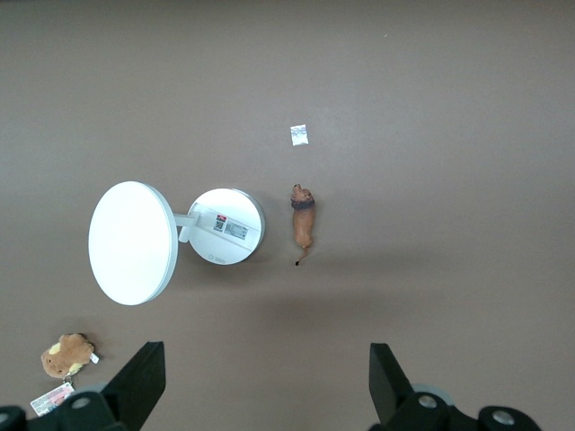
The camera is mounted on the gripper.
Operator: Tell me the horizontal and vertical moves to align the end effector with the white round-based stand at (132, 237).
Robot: left 13.7 cm, up 3.1 cm
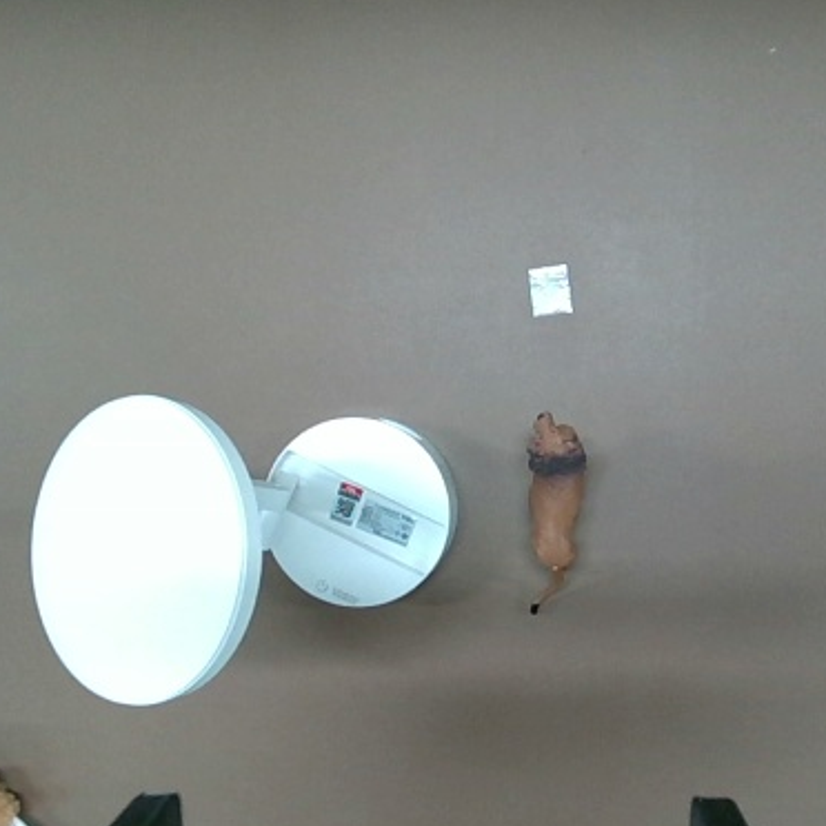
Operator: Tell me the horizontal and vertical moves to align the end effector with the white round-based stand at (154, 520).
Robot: left 11.6 cm, up 3.8 cm
